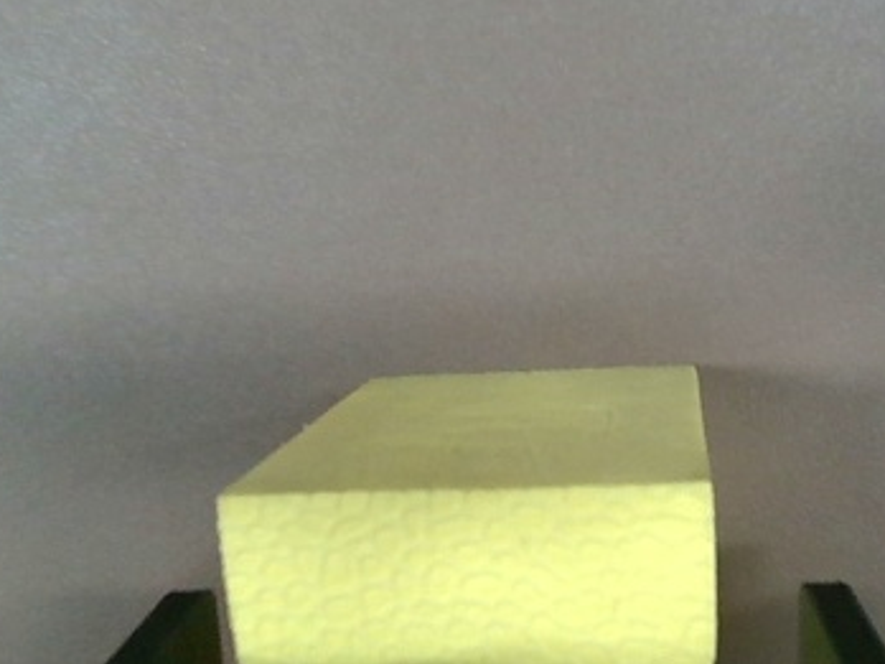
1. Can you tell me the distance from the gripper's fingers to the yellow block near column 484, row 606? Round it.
approx 0.05 meters
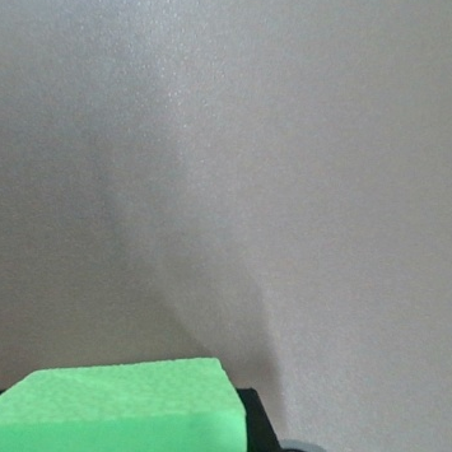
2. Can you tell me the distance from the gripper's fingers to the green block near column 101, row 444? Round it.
approx 0.07 meters
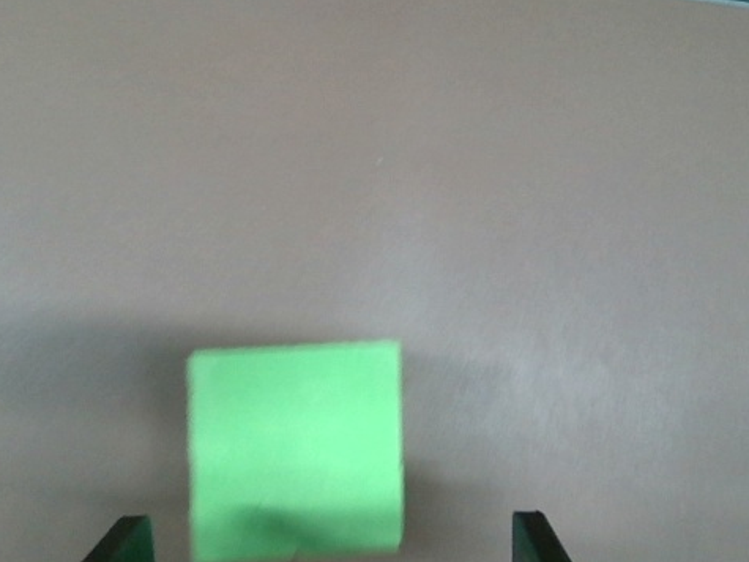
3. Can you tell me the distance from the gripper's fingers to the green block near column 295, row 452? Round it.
approx 0.02 meters
